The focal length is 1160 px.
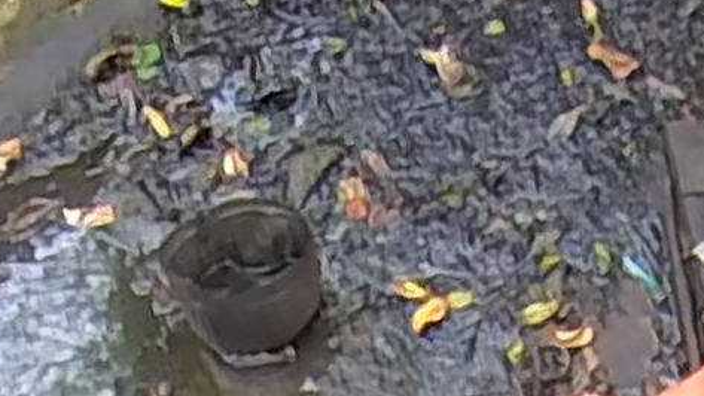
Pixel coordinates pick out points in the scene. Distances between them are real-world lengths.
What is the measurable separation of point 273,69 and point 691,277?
919 millimetres

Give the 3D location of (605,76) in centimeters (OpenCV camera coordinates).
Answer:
(43.7, -21.0, 198.3)

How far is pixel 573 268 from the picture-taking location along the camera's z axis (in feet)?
5.646

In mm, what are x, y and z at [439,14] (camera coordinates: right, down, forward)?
(163, -339, 2146)

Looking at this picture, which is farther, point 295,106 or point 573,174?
point 295,106

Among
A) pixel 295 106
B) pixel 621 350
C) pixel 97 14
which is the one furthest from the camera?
pixel 97 14

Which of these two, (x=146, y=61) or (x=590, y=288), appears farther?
(x=146, y=61)

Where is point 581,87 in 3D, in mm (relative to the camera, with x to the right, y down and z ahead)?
(394, -191, 1973)

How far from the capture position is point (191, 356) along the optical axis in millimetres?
1729

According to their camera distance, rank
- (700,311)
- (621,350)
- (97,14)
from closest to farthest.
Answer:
(700,311) → (621,350) → (97,14)

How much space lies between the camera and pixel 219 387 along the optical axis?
1686 mm

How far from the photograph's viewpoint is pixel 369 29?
215.3 centimetres

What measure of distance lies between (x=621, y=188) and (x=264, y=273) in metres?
0.575

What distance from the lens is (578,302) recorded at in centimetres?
167.0

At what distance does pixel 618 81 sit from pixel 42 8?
1132mm

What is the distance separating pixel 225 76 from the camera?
209.9 centimetres

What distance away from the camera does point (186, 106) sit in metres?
2.077

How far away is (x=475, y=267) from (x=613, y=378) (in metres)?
0.292

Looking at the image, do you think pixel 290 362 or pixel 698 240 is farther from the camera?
pixel 290 362

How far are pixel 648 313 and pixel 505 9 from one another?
0.728 m

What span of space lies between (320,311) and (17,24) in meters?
0.976

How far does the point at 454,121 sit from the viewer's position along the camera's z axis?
6.466ft

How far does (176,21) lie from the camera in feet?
7.245
